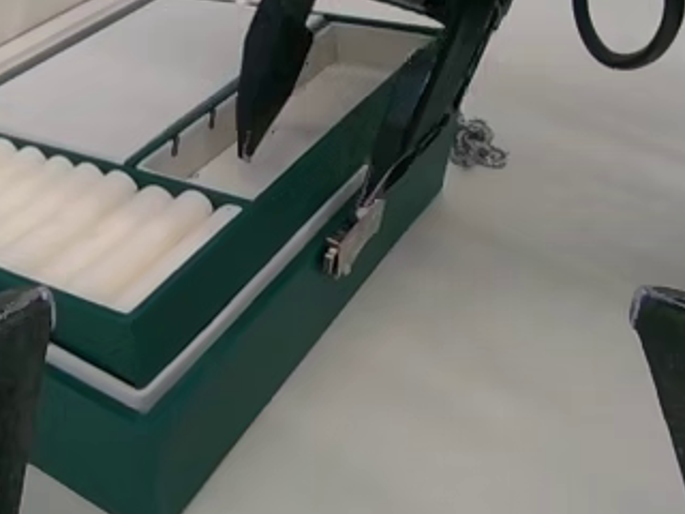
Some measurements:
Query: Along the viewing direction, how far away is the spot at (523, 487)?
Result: 0.282 metres
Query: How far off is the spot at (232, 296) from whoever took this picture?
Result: 0.252 metres
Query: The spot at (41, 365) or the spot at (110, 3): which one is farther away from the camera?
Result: the spot at (110, 3)
